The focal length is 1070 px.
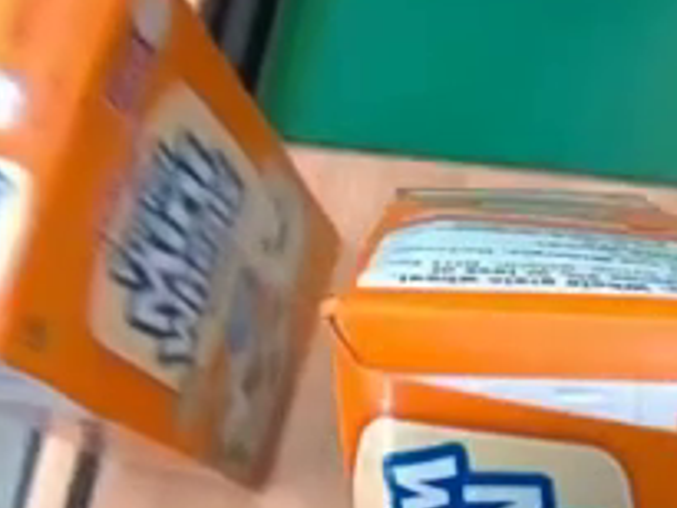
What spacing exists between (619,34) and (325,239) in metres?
0.127

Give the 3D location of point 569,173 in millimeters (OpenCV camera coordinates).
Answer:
(70, -24, 322)

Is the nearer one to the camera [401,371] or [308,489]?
[401,371]

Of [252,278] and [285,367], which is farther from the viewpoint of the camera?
[285,367]

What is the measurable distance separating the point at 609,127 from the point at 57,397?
20.0cm

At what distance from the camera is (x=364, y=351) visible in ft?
0.243

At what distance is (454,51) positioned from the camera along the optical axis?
0.344 metres

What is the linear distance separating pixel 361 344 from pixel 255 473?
7.50 inches

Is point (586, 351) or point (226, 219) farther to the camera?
point (226, 219)

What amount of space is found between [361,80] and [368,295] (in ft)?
0.906

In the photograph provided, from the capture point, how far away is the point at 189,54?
19.7 centimetres

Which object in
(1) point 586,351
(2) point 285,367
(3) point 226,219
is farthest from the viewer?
(2) point 285,367

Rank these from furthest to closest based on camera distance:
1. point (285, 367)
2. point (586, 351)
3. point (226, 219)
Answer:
point (285, 367)
point (226, 219)
point (586, 351)

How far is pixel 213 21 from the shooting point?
0.350 m

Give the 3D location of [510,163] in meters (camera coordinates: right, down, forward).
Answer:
(0.053, -0.027, 0.327)

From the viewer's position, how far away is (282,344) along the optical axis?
0.836ft

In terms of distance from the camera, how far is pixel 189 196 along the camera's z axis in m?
0.205

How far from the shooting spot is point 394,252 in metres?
0.094

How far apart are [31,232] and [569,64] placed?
0.213m

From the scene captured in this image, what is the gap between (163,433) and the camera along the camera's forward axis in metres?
0.210

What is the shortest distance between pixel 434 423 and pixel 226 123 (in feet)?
0.480

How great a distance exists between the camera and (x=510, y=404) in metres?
0.071

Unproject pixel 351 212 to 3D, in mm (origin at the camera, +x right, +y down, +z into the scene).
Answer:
(4, -10, 284)
